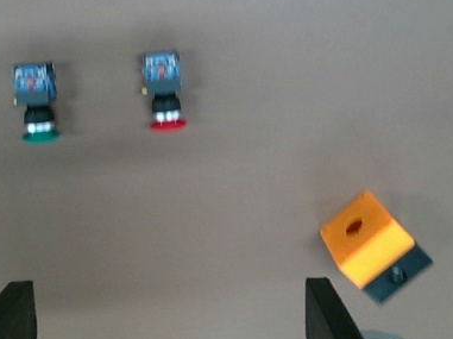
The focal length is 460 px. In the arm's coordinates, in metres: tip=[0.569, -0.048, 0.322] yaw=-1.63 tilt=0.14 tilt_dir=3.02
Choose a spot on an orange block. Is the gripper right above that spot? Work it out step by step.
Orange block: at (363, 237)
Where the gripper would land: (190, 97)
Error right in the picture ≈ 0.170 m
Error up in the picture ≈ -0.131 m
Picture right, in the arm's axes = (cos(yaw), sin(yaw)) = (cos(-1.63), sin(-1.63)) = (-0.059, -0.998)
Picture up, in the arm's axes = (-sin(yaw), cos(yaw)) = (0.998, -0.059)
Move = error right × picture right + error up × picture up = 0.170 × (-0.059, -0.998) + (-0.131) × (0.998, -0.059) = (-0.141, -0.162) m
Target = tip + move = (0.569, -0.048) + (-0.141, -0.162) = (0.428, -0.210) m
Length of the move = √((-0.141)² + (-0.162)²) = 0.215 m
Lined up (within 0.02 m)? 0.215 ≥ 0.02, so no
